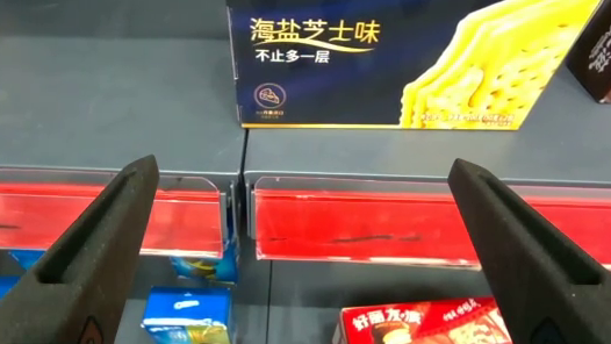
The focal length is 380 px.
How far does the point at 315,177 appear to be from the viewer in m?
0.203

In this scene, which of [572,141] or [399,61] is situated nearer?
[399,61]

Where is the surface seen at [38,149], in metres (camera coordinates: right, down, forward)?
(-0.153, -0.013, 0.207)

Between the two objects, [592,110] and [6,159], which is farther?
[592,110]

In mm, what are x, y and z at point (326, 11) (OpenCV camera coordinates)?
(9, -73, 175)

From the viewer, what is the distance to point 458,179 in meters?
0.123

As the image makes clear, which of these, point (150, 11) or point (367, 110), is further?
point (150, 11)

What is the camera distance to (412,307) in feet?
1.546

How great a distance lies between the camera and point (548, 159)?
221 millimetres

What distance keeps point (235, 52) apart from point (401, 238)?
132 millimetres

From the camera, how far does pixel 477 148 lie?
0.737 ft

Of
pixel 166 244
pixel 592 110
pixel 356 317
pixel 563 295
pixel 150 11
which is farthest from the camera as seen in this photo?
pixel 356 317

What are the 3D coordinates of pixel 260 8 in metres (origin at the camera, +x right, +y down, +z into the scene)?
(-0.021, -0.074, 0.173)

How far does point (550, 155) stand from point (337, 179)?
0.406 feet

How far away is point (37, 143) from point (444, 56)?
22.9 centimetres

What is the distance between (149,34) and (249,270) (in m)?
0.407

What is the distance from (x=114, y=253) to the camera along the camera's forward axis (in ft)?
0.281

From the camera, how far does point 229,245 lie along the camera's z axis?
216mm

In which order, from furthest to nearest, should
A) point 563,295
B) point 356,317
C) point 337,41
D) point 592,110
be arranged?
point 356,317, point 592,110, point 337,41, point 563,295

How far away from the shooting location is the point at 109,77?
253 millimetres

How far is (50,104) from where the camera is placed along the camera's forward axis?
0.232 meters

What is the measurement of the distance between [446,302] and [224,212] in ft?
1.232
